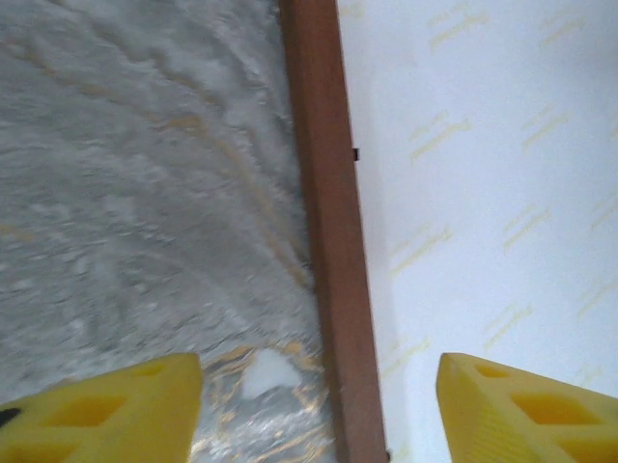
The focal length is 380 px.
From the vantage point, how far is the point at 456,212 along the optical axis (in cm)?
15.9

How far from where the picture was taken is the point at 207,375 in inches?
5.04

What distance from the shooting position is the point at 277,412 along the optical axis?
138 mm

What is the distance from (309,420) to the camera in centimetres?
14.2

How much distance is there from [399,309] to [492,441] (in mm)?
88

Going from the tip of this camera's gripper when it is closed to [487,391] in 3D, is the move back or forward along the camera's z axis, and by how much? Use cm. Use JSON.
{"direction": "back", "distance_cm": 2.3}

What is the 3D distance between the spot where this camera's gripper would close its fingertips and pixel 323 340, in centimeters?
4.7

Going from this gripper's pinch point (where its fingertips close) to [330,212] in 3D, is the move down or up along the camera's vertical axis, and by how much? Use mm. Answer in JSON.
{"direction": "up", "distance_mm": 42}

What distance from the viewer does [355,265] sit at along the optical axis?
5.17 inches

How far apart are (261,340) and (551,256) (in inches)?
5.57

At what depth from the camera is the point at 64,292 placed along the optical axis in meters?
0.113

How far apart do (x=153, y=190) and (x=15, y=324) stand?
0.055 meters

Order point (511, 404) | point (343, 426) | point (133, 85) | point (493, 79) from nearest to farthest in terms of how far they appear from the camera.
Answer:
point (511, 404) < point (133, 85) < point (343, 426) < point (493, 79)

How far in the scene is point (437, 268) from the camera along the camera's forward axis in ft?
0.516

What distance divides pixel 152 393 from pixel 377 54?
132 millimetres

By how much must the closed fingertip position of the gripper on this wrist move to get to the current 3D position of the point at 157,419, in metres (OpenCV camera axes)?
(-0.031, 0.000, -0.023)

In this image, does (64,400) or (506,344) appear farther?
(506,344)

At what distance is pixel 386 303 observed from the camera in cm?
15.0

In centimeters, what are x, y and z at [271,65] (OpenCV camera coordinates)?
(-1.4, -5.7, 12.9)

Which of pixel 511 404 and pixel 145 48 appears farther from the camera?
pixel 145 48

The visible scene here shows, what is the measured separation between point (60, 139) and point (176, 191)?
1.39 inches

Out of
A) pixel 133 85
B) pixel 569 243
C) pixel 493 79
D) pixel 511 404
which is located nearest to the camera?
pixel 511 404

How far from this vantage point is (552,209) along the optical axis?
177 millimetres

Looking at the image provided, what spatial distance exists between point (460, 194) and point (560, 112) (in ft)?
0.224

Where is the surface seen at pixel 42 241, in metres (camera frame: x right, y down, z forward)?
(-0.080, 0.003, 0.110)

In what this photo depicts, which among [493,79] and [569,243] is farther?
[569,243]

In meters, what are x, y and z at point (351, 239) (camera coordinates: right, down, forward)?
(0.013, 0.003, 0.130)
